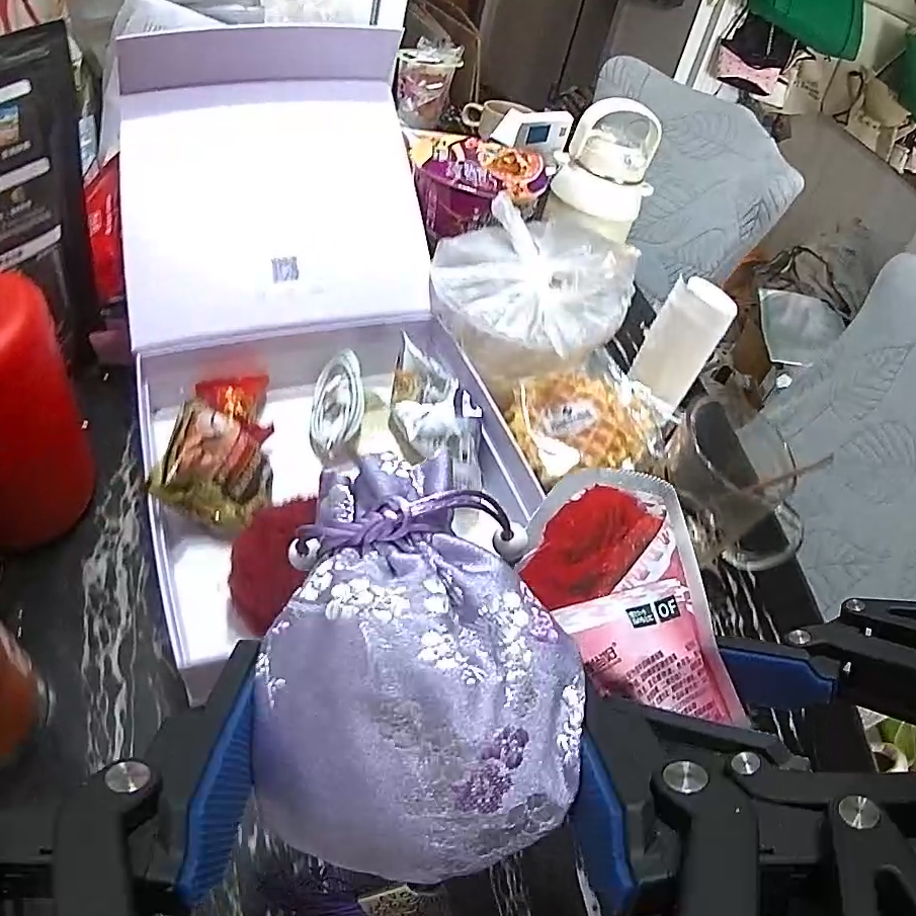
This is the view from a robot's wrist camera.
I'm about to grab the lilac brocade pouch. How wide is it (meters)? Number only.
0.054
Compute the norm of the vector from the open lavender gift box seen at (301, 378) to the lilac brocade pouch seen at (422, 701). (in meters) Number only.
0.389
Distance from camera: which is greater, the lilac brocade pouch or the open lavender gift box?
open lavender gift box
